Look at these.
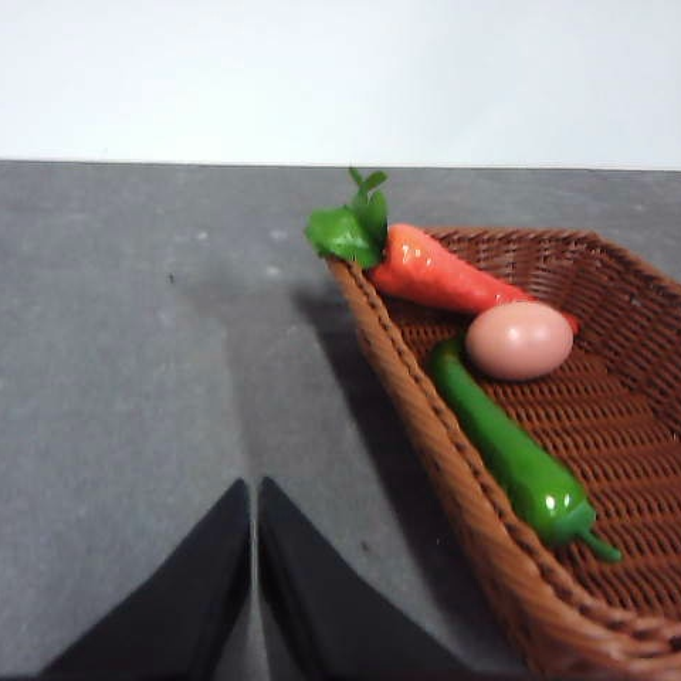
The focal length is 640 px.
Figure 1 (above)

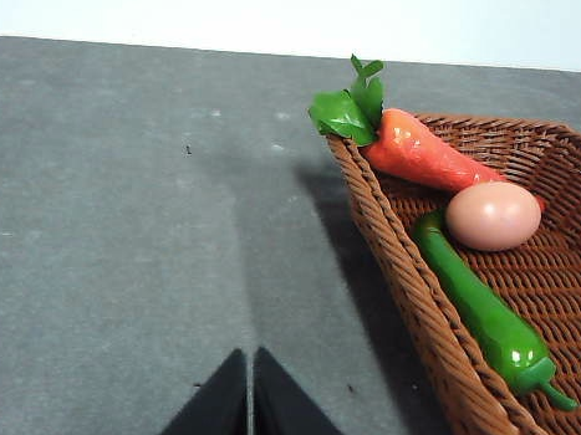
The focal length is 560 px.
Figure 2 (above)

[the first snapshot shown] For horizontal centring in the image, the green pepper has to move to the left.
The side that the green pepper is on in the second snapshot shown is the right.
